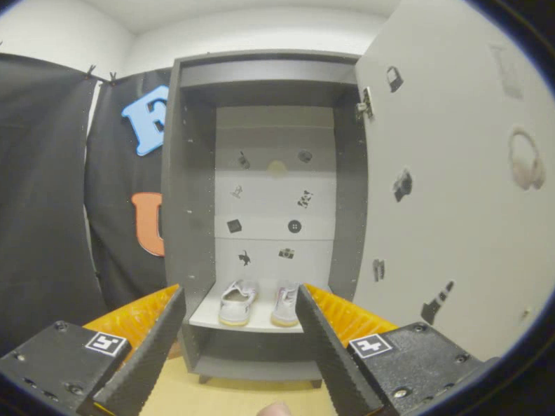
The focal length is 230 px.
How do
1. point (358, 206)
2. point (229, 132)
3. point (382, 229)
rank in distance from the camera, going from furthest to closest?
point (229, 132) → point (358, 206) → point (382, 229)

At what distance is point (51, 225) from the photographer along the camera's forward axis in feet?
1.855

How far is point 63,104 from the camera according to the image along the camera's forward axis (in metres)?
0.538

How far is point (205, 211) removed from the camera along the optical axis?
55.7 cm

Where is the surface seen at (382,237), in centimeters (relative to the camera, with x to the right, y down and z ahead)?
(17.2, 5.4, 33.7)

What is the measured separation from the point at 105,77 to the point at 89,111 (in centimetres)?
35.5

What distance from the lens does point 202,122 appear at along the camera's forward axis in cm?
51.5

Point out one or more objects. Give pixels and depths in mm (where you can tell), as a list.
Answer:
- light wooden floor (218, 407)
- grey shoe cabinet (189, 176): 457 mm

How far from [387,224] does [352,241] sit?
0.601 feet

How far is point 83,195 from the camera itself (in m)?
0.769

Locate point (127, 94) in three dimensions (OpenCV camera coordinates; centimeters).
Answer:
(-71.7, -65.1, 79.3)

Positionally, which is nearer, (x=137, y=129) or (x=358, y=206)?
(x=358, y=206)

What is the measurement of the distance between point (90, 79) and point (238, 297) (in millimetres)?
1319

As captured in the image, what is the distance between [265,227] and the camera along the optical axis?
64.8cm

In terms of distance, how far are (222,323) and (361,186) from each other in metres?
0.443

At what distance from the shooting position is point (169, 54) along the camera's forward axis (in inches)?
39.03

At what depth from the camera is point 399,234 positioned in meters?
0.281
